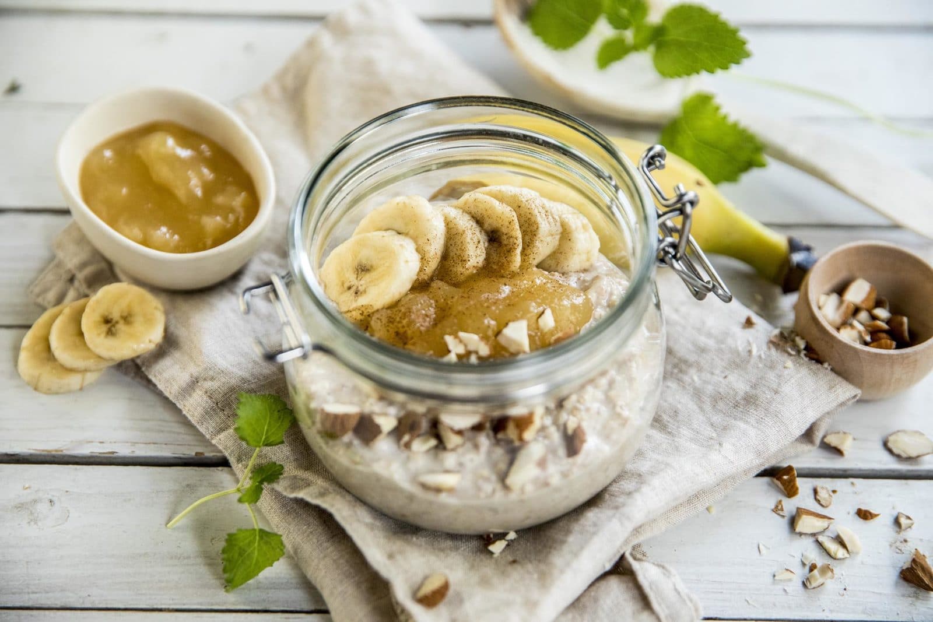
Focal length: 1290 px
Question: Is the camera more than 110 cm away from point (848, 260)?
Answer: Nope.

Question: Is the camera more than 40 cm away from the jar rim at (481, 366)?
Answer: Nope.

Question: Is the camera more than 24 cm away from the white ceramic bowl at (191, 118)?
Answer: Yep.

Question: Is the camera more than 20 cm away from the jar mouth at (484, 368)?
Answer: Yep.

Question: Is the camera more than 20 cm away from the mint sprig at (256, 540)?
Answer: Yep.

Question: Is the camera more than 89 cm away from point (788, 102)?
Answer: Nope.

